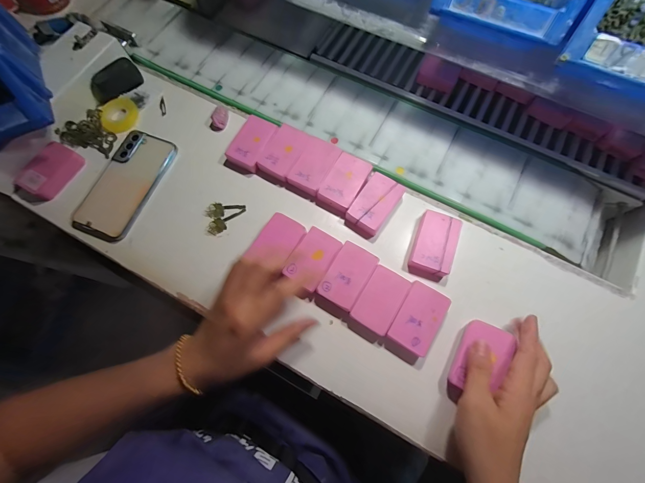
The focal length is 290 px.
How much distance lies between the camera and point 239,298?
0.841ft

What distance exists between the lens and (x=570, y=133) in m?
0.399

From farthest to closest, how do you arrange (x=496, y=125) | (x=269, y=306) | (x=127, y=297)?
(x=127, y=297) → (x=496, y=125) → (x=269, y=306)

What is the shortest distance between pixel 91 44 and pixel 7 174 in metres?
0.208

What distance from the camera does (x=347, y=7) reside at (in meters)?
0.328

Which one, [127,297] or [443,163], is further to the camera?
[127,297]

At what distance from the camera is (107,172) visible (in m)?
0.381

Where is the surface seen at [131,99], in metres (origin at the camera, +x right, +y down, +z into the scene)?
(-0.274, -0.204, 0.414)

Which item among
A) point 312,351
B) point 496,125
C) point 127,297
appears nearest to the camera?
point 312,351

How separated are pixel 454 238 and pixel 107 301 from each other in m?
1.648

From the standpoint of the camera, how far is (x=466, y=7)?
0.909ft

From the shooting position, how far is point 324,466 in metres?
0.366

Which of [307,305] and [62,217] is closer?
[307,305]

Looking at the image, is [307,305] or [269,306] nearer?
[269,306]

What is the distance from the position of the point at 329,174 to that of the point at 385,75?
199 millimetres

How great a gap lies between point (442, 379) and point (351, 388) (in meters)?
0.098

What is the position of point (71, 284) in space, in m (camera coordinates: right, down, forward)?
(-1.090, 0.186, 1.256)

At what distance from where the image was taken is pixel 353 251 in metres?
0.335

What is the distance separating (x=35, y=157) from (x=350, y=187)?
1.370 feet

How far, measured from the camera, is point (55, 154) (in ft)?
1.247

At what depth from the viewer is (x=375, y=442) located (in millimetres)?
392

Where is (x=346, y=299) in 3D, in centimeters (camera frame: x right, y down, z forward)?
(2.7, 6.5, 31.9)

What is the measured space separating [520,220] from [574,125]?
169mm
